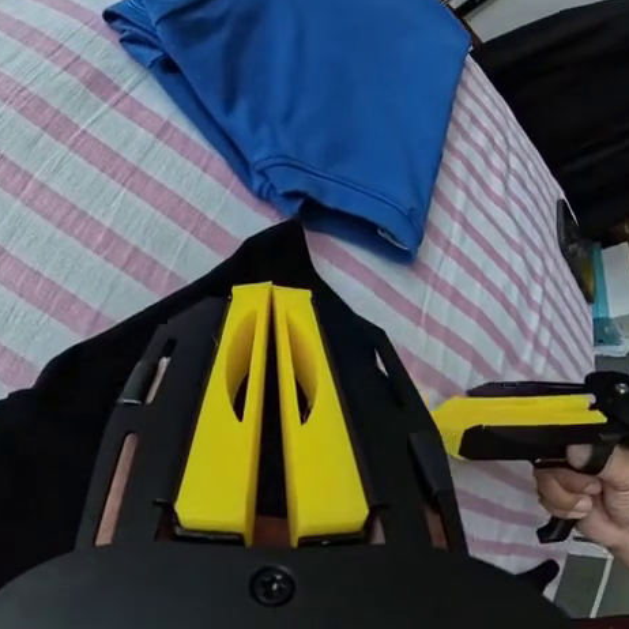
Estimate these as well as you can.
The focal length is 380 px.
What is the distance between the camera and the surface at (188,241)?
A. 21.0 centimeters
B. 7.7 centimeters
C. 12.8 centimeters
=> A
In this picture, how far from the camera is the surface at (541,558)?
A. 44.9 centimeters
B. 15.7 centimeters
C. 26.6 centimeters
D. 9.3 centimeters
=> A
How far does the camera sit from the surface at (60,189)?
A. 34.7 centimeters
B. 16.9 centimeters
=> B
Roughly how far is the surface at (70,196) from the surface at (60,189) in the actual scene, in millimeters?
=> 7 millimeters
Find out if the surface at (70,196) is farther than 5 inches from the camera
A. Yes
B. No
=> A
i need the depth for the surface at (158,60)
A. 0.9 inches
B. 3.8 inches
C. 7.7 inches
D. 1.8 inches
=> C
